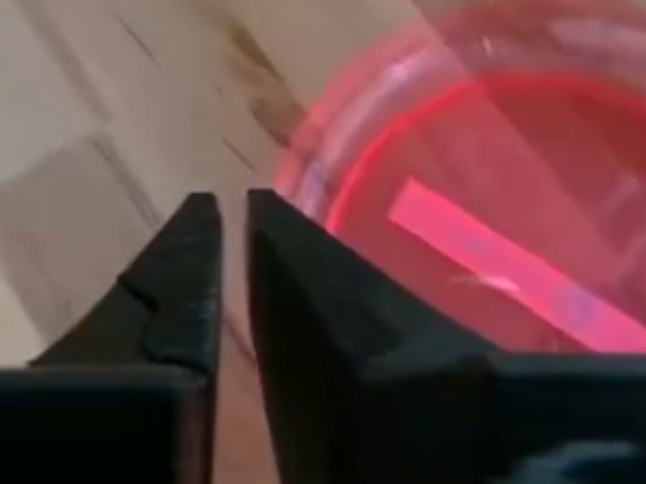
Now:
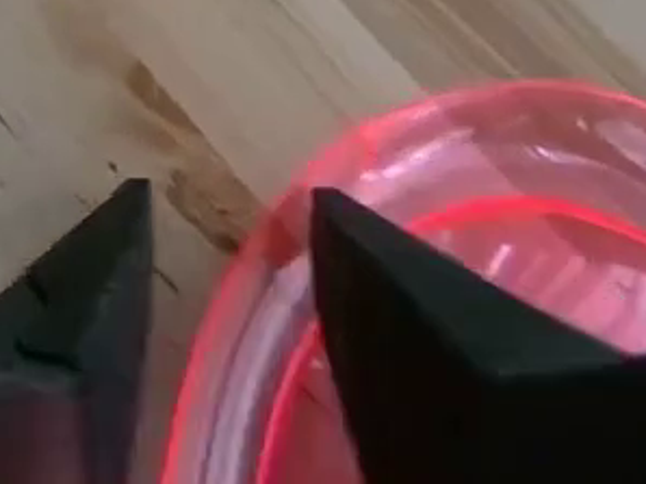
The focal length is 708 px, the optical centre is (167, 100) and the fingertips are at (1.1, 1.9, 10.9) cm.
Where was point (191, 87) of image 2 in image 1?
[274, 41]
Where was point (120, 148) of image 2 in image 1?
[225, 80]
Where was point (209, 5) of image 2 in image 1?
out of view
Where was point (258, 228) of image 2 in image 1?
[300, 135]
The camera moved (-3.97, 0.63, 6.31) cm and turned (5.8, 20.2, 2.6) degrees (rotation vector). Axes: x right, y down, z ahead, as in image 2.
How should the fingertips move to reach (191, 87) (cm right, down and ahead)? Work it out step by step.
Match in image 1: (274, 41)
Lens distortion: small
Without the rotation = (274, 41) rotated by (-5.8, -20.2, -2.6) degrees = (20, 114)
Shift in x = 20 - 191 = -171 px
Pixels from centre = 20 - 167 = -147 px
Depth = (focal length * move right - pixels from centre * move ahead) / shift = (708 * (-3.97) - (-147) * 6.31) / (-171) = (-2810.76 - (-927.57)) / (-171) = -1883.19 / (-171) = 11.0 cm
Right of the camera = (x - centre x) * depth / focal length = (191 - 167) * 11.0 / 708 = 0.4 cm
Down from the camera = (y - centre y) * depth / focal length = (87 - 100) * 11.0 / 708 = -0.2 cm
Offset = (right, down, depth) - fingertips = (0.4, -0.2, 11.0) - (1.1, 1.9, 10.9) = (-0.7, -2.1, 0.1) cm
If I closed now, would that point be between the fingertips? no
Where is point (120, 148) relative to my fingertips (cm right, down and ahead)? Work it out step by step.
Match in image 1: (225, 80)
Lens distortion: small
Without the rotation = (225, 80) rotated by (-5.8, -20.2, -2.6) degrees = (-29, 156)
Shift in x = -29 - 120 = -149 px
Pixels from centre = -29 - 167 = -196 px
Depth = (focal length * move right - pixels from centre * move ahead) / shift = (708 * (-3.97) - (-196) * 6.31) / (-149) = (-2810.76 - (-1236.76)) / (-149) = -1574 / (-149) = 10.6 cm
Right of the camera = (x - centre x) * depth / focal length = (120 - 167) * 10.6 / 708 = -0.7 cm
Down from the camera = (y - centre y) * depth / focal length = (148 - 100) * 10.6 / 708 = 0.7 cm
Offset = (right, down, depth) - fingertips = (-0.7, 0.7, 10.6) - (1.1, 1.9, 10.9) = (-1.8, -1.2, -0.3) cm
If I closed now, would that point be between the fingertips? maybe
